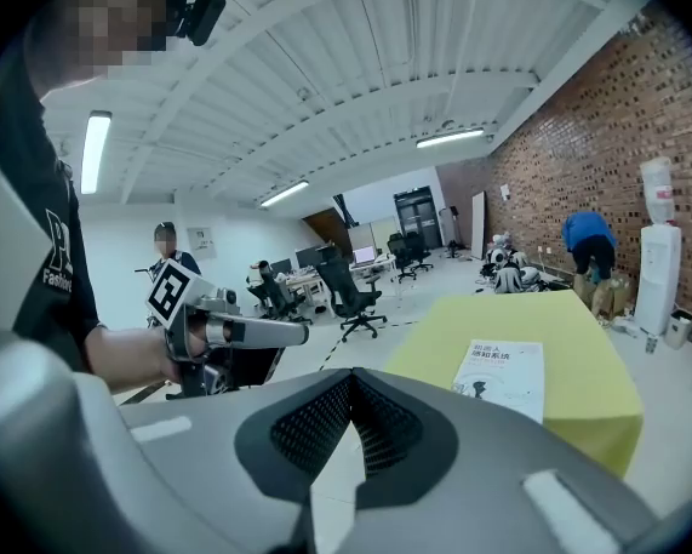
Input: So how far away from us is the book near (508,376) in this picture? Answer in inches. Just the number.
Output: 10.6
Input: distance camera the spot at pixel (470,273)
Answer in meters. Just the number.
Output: 3.296
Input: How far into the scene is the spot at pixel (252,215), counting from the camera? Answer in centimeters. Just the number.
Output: 415.4
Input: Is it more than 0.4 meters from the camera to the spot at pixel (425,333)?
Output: yes
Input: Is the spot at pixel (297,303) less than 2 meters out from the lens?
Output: no
